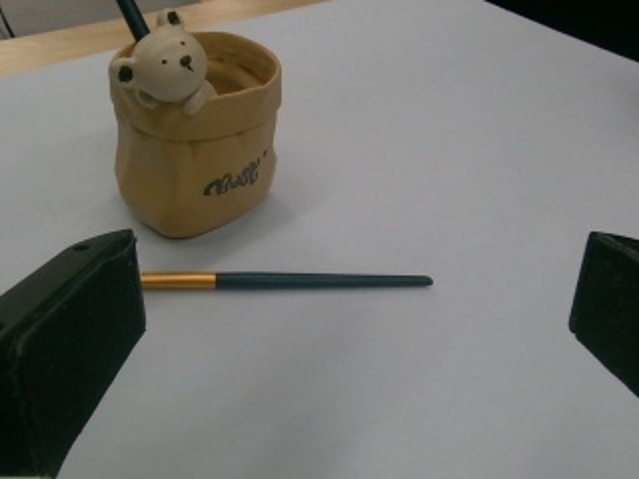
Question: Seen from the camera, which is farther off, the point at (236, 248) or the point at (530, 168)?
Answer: the point at (530, 168)

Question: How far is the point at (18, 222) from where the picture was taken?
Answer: 0.216 metres

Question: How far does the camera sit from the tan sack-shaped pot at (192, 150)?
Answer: 0.188 metres

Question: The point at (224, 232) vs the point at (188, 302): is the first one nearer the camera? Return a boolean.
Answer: false

